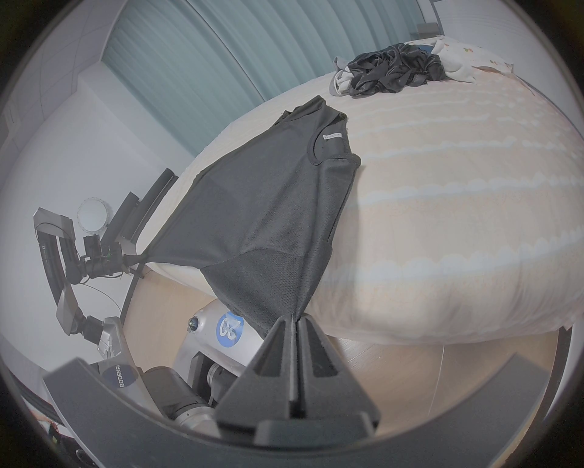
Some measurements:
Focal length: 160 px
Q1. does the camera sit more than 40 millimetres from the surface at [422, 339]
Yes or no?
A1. yes

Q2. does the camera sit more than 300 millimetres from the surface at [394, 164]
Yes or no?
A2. no

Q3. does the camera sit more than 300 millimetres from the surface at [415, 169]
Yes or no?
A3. no

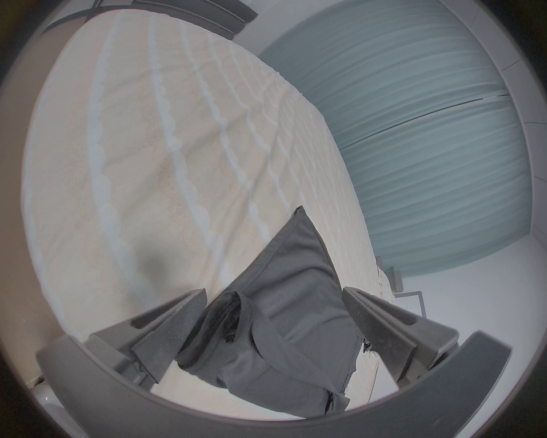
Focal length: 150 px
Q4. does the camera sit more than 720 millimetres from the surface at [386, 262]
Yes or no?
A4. yes

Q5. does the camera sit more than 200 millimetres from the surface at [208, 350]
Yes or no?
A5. no

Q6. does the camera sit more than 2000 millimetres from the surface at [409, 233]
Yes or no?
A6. no

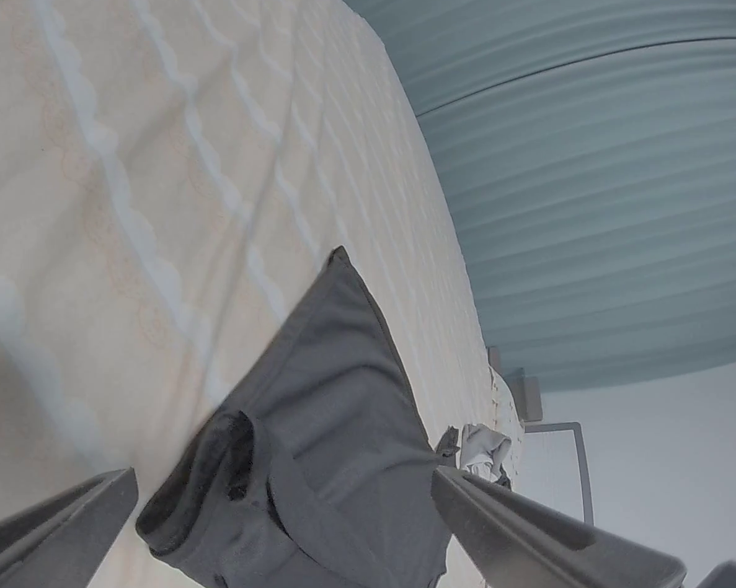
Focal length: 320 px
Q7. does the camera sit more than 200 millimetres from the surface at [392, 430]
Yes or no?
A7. yes

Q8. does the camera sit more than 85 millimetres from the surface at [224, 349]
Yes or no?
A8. yes

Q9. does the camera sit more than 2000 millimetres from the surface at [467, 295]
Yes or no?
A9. no

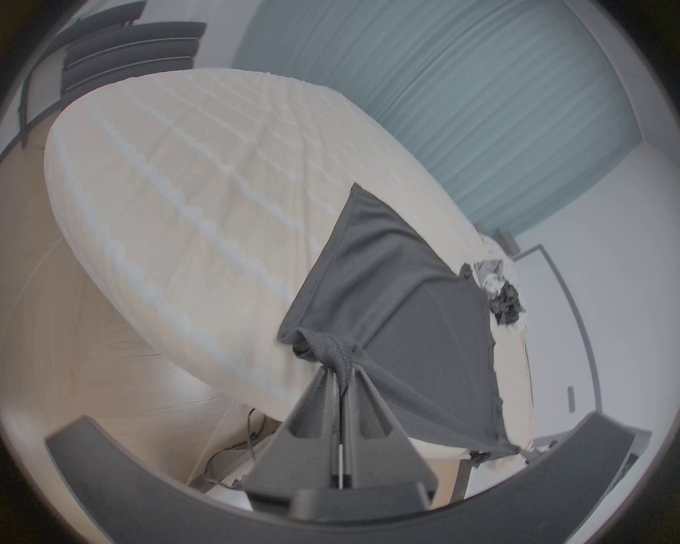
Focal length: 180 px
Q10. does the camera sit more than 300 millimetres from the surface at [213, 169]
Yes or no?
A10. no

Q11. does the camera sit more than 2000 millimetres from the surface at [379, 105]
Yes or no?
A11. no

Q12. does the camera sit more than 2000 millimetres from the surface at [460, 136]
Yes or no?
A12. no

